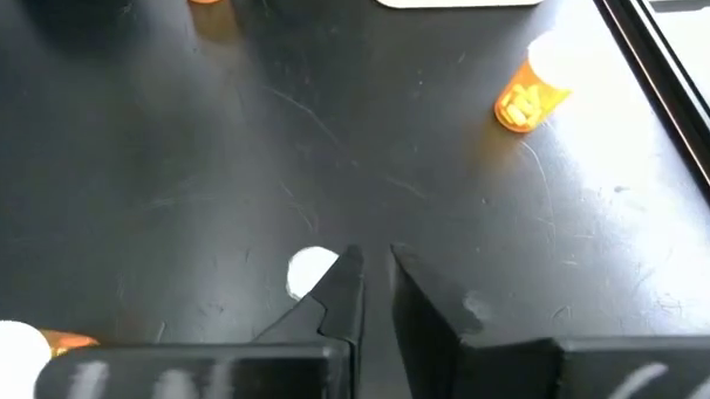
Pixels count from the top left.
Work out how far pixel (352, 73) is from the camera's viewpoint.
Approximately 32 cm.
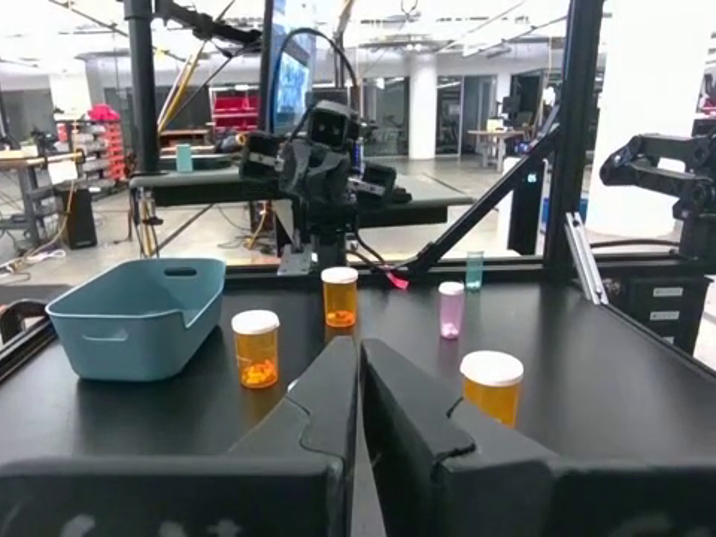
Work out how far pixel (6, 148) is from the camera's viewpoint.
Approximately 344 cm.
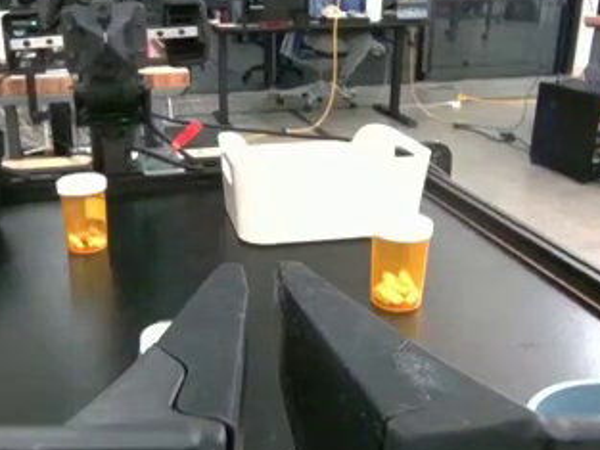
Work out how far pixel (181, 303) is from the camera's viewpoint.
Approximately 49 cm.
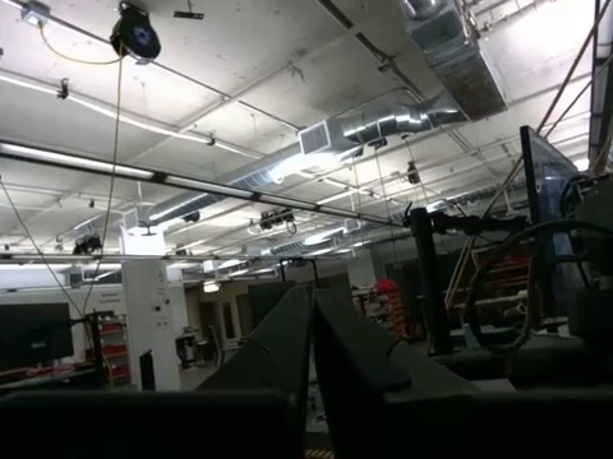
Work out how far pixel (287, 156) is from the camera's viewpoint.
Approximately 393 cm.
